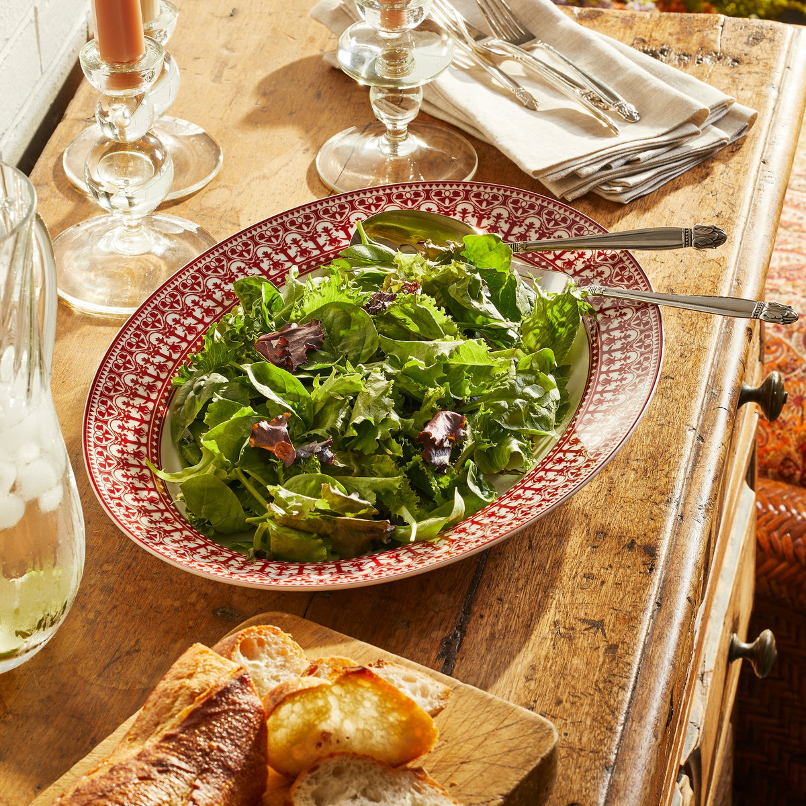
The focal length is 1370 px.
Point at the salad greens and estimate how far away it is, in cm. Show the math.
Location: (367, 399)
Endpoints: (164, 479), (587, 305)
Apparent size = √((587 − 164)² + (479 − 305)²) = 457 px
Real size ≈ 28.0 cm
Depth = focal length × real size ÷ apparent size = 1370 × 28.0 ÷ 457 = 83.9 cm
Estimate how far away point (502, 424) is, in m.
0.828
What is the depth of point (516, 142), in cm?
111.1
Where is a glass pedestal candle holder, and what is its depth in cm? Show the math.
Location: (125, 197)
Endpoints: (121, 313), (148, 37)
Apparent size = √((148 − 121)² + (313 − 37)²) = 277 px
Real size ≈ 20.2 cm
Depth = focal length × real size ÷ apparent size = 1370 × 20.2 ÷ 277 = 99.9 cm
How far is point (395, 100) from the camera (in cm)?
111.4
